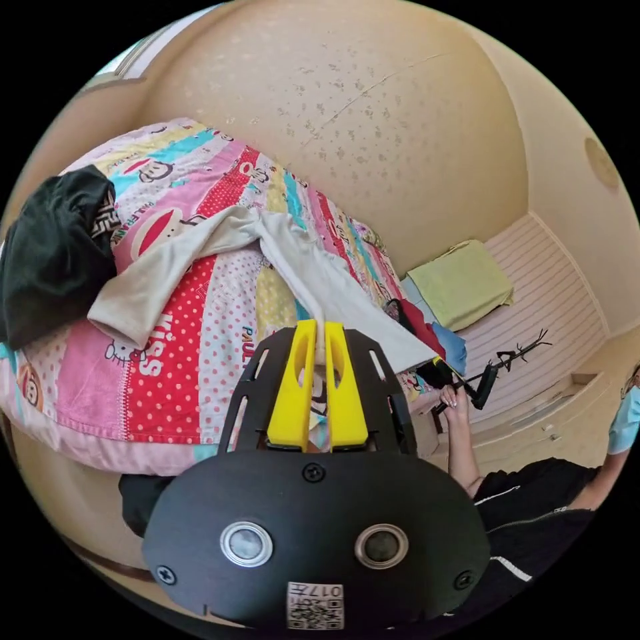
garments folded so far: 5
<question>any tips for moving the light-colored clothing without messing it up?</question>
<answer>grip it gently by an edge and lift it slowly so the fabric doesn't stretch or snag.</answer>
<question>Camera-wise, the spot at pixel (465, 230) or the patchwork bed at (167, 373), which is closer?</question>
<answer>the patchwork bed at (167, 373)</answer>
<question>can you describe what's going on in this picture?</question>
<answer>a black gripper with yellow fingers is reaching over a bed with a colorful patterned cover, holding part of a pale piece of clothing. a dark garment lies to the left, and a person in black is partly visible at the lower right. the walls are beige, and there's a folded yellow-green cloth towards the back.</answer>
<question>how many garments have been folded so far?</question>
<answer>5 garments have been folded so far.</answer>
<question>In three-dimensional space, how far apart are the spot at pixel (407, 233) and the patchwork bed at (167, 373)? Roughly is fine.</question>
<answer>approx. 2.3 m</answer>
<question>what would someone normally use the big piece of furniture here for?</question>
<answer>sleeping or resting</answer>
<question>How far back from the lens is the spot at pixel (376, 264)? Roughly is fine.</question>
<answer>approx. 1.4 m</answer>
